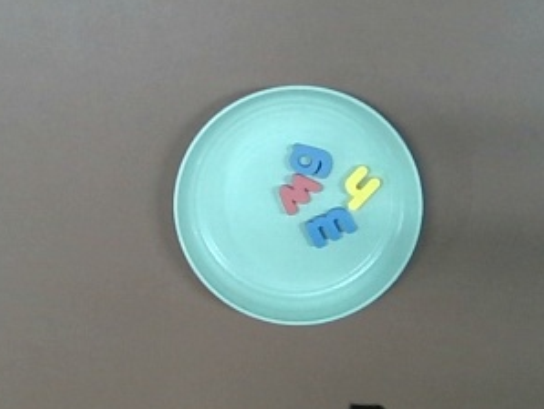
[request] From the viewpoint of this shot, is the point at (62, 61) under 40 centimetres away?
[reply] No
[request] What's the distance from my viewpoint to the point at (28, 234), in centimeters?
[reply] Looking through the camera, the point at (28, 234) is about 61.0 centimetres away.
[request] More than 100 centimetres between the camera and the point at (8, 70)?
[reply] No
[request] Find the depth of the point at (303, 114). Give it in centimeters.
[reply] Looking through the camera, the point at (303, 114) is about 58.5 centimetres away.
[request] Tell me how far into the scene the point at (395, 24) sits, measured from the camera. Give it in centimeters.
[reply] The camera sees the point at (395, 24) at a depth of 57.6 centimetres.
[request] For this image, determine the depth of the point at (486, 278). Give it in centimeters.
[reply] From where the picture was taken, the point at (486, 278) is about 62.2 centimetres away.
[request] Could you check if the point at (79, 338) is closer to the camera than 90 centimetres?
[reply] Yes
